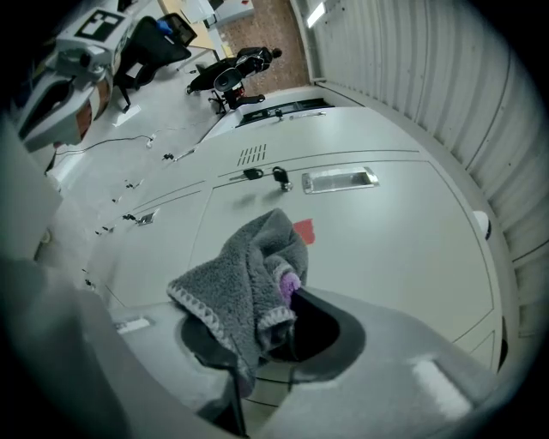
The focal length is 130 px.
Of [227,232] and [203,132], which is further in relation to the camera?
[203,132]

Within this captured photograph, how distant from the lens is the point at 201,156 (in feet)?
1.129

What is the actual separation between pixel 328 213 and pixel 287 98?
4.079 m

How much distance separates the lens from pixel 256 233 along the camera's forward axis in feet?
0.348

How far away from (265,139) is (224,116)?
11.560 ft

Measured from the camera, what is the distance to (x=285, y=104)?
279.9 centimetres

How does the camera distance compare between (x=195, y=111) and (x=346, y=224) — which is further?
(x=195, y=111)

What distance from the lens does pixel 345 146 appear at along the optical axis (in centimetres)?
19.9

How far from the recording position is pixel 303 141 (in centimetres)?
23.7

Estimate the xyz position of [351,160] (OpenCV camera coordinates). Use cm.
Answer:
(12.1, -9.1, 17.7)

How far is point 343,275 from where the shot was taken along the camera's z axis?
104mm

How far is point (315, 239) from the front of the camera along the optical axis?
5.16 inches

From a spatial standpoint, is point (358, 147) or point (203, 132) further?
point (203, 132)

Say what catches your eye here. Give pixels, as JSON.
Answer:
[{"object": "grey cloth", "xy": [244, 273]}]

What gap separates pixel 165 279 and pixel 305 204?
0.232m

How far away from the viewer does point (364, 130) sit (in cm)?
21.7

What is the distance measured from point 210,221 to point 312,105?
390.4 centimetres

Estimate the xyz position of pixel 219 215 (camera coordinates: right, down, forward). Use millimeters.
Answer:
(-84, -4, 187)
